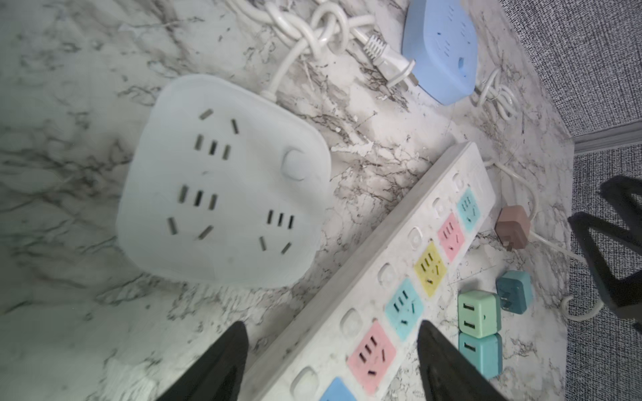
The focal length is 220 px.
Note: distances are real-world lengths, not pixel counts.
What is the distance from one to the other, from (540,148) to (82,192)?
0.625m

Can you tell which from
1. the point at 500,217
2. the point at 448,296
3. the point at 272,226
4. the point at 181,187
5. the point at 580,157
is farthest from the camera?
the point at 580,157

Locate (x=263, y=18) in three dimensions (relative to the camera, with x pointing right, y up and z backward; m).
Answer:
(-0.043, 0.116, -0.150)

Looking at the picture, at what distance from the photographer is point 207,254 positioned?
0.105 meters

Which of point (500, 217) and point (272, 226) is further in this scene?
point (500, 217)

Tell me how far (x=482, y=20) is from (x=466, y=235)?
32.2 centimetres

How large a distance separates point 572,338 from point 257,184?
2.396 feet

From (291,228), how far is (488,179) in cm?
23.4

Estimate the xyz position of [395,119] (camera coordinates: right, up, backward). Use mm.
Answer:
(67, 79, -222)

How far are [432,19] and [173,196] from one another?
26.4 cm

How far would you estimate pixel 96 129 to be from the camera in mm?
110

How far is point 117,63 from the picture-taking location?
11.5cm

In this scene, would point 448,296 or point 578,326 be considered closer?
point 448,296

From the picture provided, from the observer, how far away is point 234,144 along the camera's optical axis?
0.112 metres

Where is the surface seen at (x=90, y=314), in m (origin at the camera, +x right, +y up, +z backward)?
(-0.111, -0.048, -0.105)

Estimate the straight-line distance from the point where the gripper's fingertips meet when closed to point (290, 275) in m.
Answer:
0.042

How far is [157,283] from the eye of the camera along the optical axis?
0.388ft

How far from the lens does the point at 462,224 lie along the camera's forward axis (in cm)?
21.5

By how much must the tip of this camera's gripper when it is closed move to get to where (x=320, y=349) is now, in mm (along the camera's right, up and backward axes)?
(-5, -31, -40)

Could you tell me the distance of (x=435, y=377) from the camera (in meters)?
0.078

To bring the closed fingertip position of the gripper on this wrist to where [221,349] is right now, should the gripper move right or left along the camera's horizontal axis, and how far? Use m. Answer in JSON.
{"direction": "left", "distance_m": 0.036}

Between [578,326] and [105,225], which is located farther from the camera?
[578,326]

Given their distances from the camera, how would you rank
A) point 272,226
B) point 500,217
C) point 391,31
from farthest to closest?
point 500,217, point 391,31, point 272,226

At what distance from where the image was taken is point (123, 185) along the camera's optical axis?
4.46 inches

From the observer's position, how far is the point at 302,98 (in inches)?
6.65

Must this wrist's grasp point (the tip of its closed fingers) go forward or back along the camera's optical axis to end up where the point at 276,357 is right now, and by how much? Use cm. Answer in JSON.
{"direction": "forward", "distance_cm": 3.7}

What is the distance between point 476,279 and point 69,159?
1.233 feet
